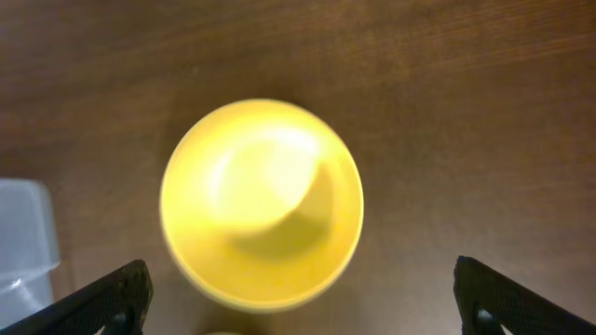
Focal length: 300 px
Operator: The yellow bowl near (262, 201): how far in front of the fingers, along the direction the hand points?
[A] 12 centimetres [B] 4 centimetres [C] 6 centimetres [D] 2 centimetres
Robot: [A]
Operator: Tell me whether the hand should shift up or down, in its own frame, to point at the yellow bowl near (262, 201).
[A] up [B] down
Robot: [B]
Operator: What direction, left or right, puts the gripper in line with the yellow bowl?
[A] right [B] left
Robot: [B]
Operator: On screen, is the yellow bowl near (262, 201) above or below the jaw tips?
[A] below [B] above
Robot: [B]
